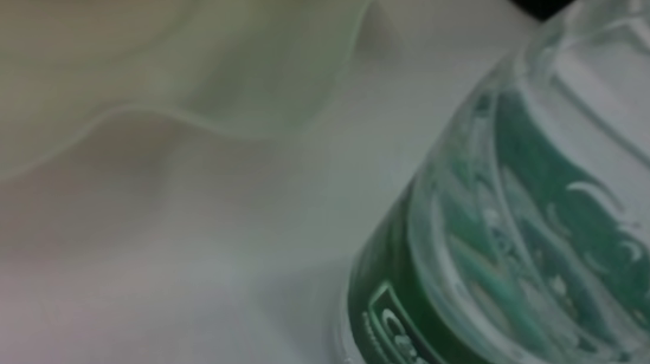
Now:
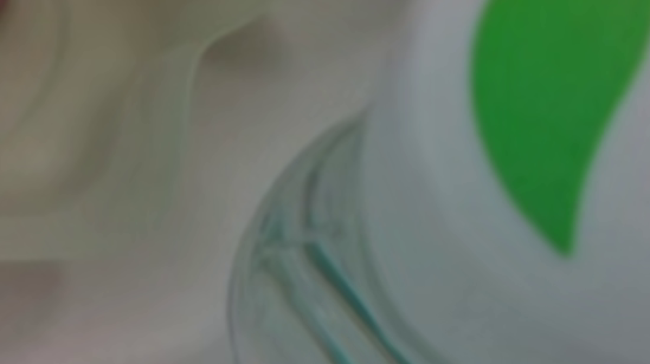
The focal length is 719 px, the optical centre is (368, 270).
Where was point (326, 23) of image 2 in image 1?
[433, 29]
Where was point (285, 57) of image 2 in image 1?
[394, 49]
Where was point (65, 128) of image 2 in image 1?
[191, 61]
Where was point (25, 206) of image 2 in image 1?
[142, 119]
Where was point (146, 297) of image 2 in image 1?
[239, 225]
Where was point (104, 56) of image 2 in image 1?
[237, 9]
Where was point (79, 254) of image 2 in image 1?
[184, 174]
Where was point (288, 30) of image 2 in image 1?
[400, 27]
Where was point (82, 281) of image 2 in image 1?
[182, 198]
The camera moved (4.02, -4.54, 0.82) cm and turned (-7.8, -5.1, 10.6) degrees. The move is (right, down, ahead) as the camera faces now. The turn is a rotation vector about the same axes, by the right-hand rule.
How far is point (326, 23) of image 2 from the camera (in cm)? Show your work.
Match in image 1: (433, 29)
Lens distortion: small
Without the rotation = (433, 29) rotated by (7.8, 5.1, -10.6) degrees = (445, -103)
Parallax in y = -103 - 23 = -126 px
Pixels from centre = -103 - 270 = -373 px
Depth = (focal length × move down - pixels from centre × move ahead) / parallax = (719 × (-4.54) - (-373) × 0.82) / (-126) = (-3264.26 - (-305.86)) / (-126) = -2958.4 / (-126) = 23.5 cm
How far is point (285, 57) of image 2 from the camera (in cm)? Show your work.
Match in image 1: (394, 49)
Lens distortion: small
Without the rotation = (394, 49) rotated by (7.8, 5.1, -10.6) degrees = (408, -72)
Parallax in y = -72 - 57 = -129 px
Pixels from centre = -72 - 270 = -342 px
Depth = (focal length × move down - pixels from centre × move ahead) / parallax = (719 × (-4.54) - (-342) × 0.82) / (-129) = (-3264.26 - (-280.44)) / (-129) = -2983.82 / (-129) = 23.1 cm
